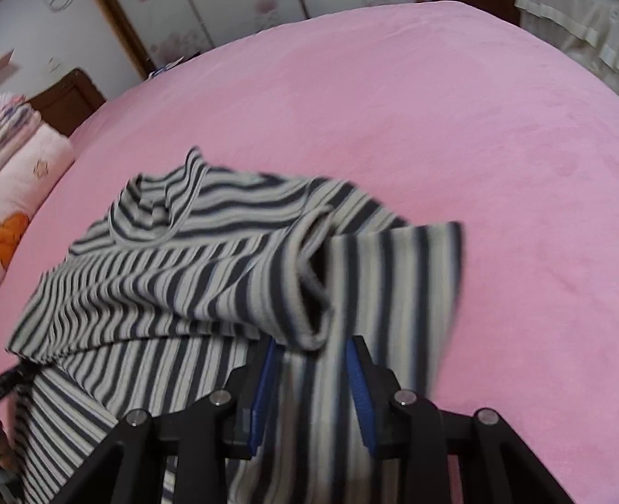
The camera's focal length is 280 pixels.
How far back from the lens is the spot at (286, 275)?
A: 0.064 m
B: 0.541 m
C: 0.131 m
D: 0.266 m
C
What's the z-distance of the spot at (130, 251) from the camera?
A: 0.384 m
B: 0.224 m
B
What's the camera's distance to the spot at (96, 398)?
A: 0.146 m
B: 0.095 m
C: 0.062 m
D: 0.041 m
A
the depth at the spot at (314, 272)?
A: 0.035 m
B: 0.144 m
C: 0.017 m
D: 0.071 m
B
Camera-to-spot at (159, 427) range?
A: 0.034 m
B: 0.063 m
B
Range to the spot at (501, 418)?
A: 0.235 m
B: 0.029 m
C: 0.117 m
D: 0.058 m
D
